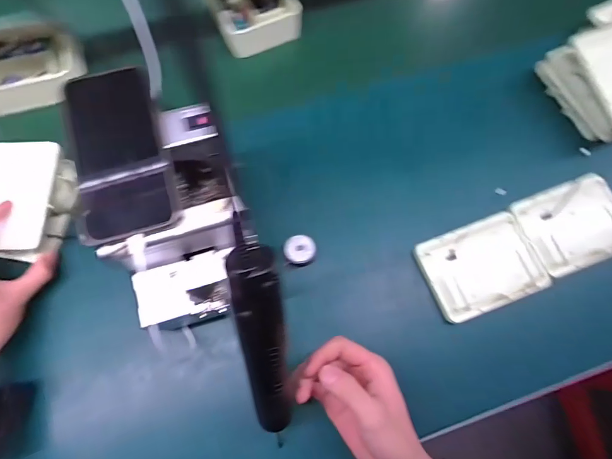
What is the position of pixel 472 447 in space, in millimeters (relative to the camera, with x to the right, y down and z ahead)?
(508, 666, 1147)

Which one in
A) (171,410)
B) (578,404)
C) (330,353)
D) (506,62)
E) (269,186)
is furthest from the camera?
(578,404)

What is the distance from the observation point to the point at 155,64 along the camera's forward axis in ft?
1.494

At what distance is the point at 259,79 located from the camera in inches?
24.65

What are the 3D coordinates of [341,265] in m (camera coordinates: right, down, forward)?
(0.060, 0.060, 0.631)

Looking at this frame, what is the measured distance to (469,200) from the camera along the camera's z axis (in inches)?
23.11

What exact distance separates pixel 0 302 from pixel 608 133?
729mm

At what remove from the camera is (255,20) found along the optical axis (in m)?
0.547

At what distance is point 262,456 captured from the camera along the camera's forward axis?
408 millimetres

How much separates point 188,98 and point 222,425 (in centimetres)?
51.9

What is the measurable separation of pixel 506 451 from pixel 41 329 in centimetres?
121.2

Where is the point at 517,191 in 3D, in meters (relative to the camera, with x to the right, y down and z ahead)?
(0.290, -0.053, 0.519)

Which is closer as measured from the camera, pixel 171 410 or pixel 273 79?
pixel 171 410

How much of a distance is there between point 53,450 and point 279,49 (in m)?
0.616

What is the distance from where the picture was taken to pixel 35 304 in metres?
0.437

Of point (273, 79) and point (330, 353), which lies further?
point (273, 79)

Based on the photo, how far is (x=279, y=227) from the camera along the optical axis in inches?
26.03

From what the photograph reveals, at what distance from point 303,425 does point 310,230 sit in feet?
1.032

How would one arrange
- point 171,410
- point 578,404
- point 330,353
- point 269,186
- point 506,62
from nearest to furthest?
point 330,353 → point 171,410 → point 506,62 → point 269,186 → point 578,404

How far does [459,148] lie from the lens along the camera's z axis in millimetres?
579

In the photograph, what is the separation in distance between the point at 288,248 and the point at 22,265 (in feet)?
1.013

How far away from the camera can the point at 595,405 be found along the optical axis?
893mm

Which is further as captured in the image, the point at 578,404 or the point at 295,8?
the point at 578,404
